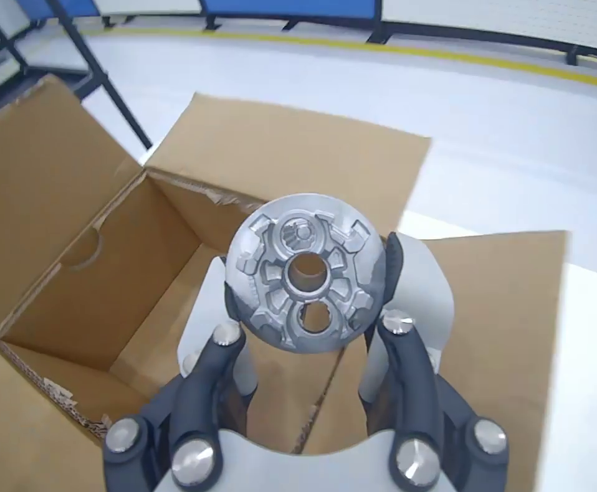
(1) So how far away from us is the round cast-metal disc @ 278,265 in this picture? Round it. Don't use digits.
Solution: Ten centimetres.
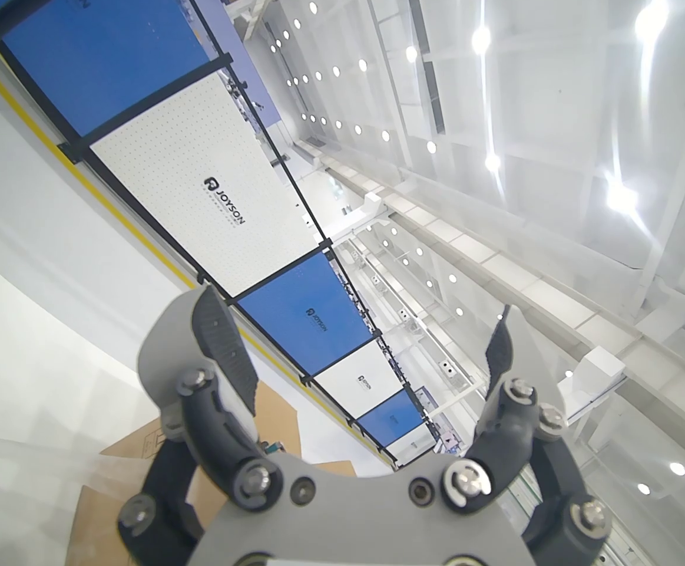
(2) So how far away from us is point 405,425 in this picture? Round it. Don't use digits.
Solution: Four hundred eighty-nine centimetres.
